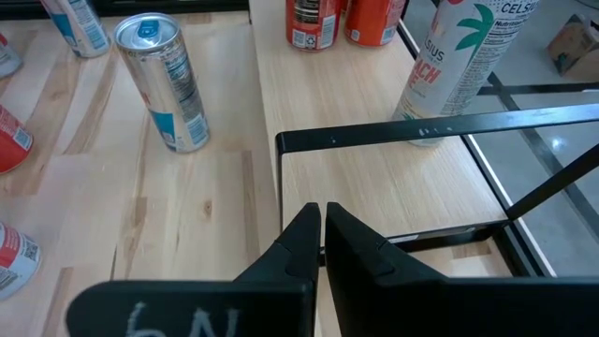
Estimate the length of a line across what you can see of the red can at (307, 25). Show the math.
True size ≈ 6.2 cm
Edge pixels: (286, 25), (338, 25)
Apparent size = 338 - 286 = 52 px
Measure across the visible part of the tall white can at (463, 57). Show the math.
True size ≈ 5.4 cm
Edge pixels: (428, 34), (488, 74)
Apparent size = √((488 - 428)² + (74 - 34)²) = 72 px
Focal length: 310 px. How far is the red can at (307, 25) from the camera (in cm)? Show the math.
Distance = focal length × true size / apparent size = 310 × 6.2 / 52 = 37.0 cm
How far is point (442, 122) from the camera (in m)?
0.135
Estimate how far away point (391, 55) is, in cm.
38.1
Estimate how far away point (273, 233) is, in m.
0.291
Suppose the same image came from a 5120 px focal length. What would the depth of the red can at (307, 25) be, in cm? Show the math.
Distance = focal length × true size / apparent size = 5120 × 6.2 / 52 = 610.5 cm
